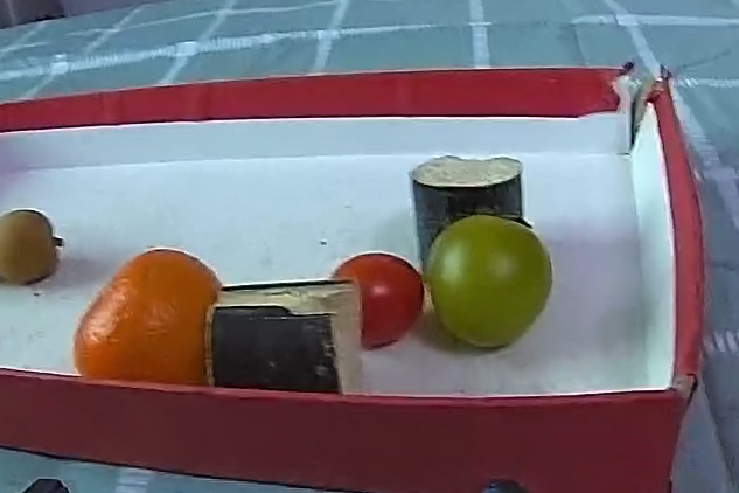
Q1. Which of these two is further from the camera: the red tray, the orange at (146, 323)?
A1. That would be the red tray.

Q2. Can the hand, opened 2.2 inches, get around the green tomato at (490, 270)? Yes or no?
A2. Yes.

